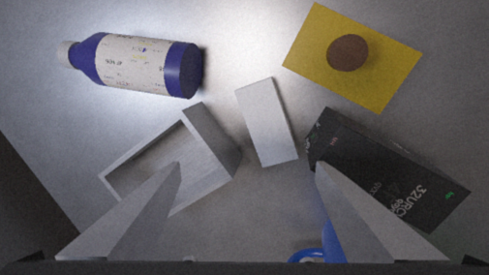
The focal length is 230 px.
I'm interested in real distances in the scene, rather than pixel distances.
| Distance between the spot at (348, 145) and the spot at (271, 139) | 8.1 cm |
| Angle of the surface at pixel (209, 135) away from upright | 0° |
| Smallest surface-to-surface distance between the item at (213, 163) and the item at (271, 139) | 2.3 cm |
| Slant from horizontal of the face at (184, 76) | 89° |
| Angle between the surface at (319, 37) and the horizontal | 0° |
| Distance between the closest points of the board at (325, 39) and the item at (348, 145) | 1.6 cm |
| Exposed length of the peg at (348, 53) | 1.7 cm |
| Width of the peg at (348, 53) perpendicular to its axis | 3.1 cm |
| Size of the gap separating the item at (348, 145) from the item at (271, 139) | 0.9 cm |
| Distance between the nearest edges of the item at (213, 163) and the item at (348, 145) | 7.2 cm |
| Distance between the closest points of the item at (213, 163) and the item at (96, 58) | 0.6 cm |
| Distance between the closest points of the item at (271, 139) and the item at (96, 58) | 4.3 cm |
